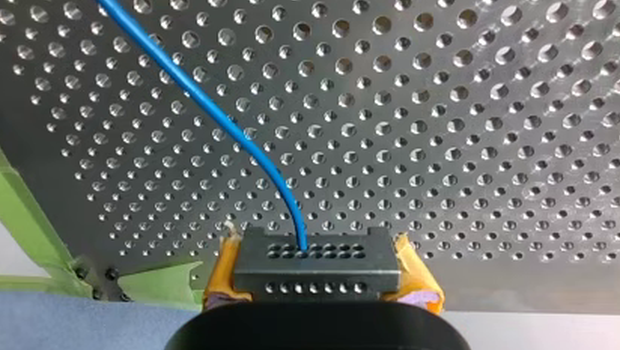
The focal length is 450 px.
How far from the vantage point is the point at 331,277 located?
0.12 meters

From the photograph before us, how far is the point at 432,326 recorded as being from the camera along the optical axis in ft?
0.28

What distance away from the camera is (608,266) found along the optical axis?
1.034 feet

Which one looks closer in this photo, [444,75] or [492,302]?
[444,75]

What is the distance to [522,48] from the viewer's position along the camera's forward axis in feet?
0.74

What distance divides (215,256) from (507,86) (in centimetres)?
24.2

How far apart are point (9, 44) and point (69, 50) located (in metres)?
0.04

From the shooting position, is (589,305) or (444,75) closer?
(444,75)

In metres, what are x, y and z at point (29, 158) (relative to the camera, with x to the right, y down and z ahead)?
(-0.194, -0.011, 0.315)

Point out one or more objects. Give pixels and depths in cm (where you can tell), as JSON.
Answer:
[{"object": "connector", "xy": [316, 262], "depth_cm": 12.3}, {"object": "blue cable", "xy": [218, 116]}]

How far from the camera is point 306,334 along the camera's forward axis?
0.273ft

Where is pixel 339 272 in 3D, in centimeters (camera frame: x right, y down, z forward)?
(0.8, 2.6, 11.9)

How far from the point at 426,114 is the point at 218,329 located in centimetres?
20.1

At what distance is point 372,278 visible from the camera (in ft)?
0.39

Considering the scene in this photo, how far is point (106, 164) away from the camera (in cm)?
31.0

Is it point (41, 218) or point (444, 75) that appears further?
point (41, 218)

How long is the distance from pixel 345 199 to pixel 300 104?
7.7cm

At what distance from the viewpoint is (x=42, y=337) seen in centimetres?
48.3
